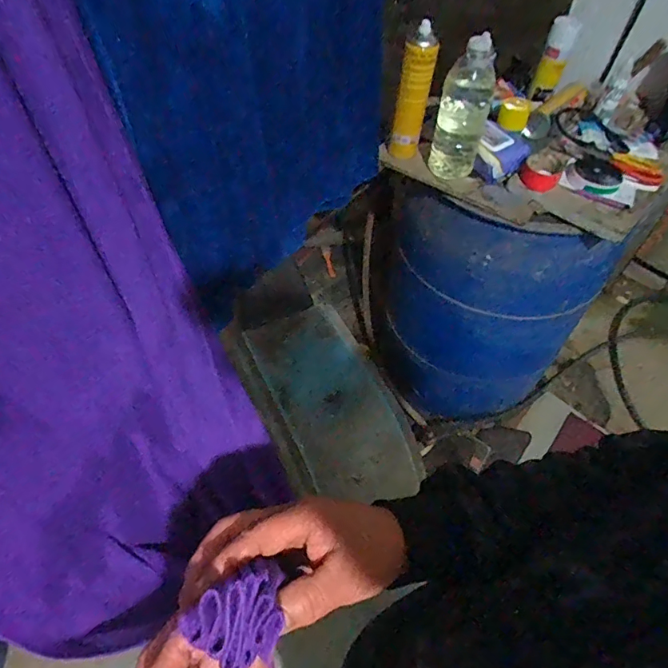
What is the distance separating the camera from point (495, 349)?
1.37 metres

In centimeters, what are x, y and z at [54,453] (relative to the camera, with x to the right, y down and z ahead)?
(-28.9, 12.4, 49.2)

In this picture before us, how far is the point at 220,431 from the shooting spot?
53.6cm

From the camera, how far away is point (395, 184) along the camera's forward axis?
3.836 feet

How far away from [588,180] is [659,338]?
1249mm

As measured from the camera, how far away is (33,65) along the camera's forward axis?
34.9 cm

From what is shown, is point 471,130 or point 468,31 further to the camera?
point 471,130

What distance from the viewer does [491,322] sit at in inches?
49.66

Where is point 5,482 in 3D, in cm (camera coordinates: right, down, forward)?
(-32.6, 14.7, 47.3)

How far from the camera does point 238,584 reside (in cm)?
26.9

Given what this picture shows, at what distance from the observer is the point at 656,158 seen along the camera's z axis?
1041 millimetres

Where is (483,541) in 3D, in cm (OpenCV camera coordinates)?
(11.3, 15.7, 35.9)

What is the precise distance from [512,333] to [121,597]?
1104 millimetres

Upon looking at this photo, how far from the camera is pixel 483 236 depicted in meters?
1.07

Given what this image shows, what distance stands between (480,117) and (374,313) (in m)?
0.93

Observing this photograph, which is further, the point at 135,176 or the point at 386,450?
the point at 386,450

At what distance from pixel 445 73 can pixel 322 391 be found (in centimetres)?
82.7

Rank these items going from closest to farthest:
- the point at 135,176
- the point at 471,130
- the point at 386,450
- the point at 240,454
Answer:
the point at 135,176 → the point at 240,454 → the point at 471,130 → the point at 386,450

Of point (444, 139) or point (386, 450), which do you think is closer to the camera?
point (444, 139)

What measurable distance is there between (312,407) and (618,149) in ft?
3.16

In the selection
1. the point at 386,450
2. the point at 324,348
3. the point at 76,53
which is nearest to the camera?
the point at 76,53

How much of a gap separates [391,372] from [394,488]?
55.0 cm

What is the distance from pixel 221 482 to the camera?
20.02 inches
